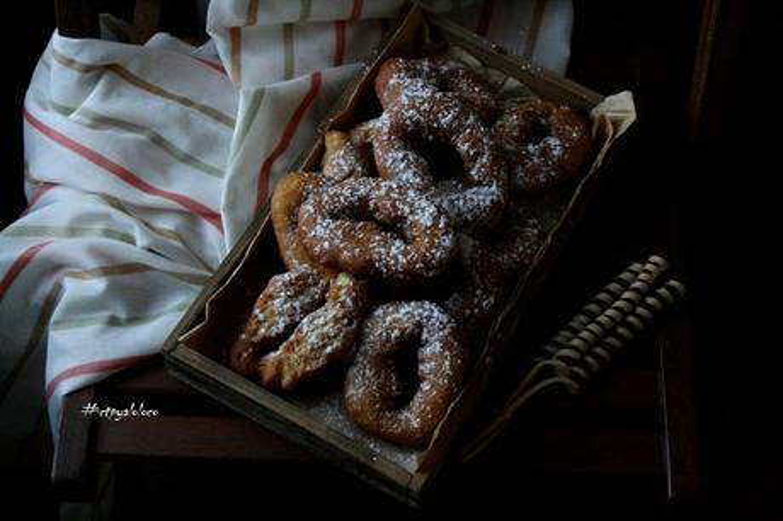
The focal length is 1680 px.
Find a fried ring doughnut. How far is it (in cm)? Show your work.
Pixel: (373, 230)
Endpoints: (300, 215), (453, 246)
Apparent size = sqrt((453 - 300)^2 + (246 - 215)^2) = 156 px
Real size ≈ 10.0 cm
Depth = focal length * real size / apparent size = 1680 * 10.0 / 156 = 107.7 cm
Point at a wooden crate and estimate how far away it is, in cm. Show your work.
Pixel: (262, 263)
Endpoints: (259, 423), (548, 72)
Apparent size = sqrt((548 - 259)^2 + (423 - 72)^2) = 455 px
Real size ≈ 29.2 cm
Depth = focal length * real size / apparent size = 1680 * 29.2 / 455 = 107.8 cm
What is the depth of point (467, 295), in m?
1.092
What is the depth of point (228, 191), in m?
1.187
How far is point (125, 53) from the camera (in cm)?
123.8
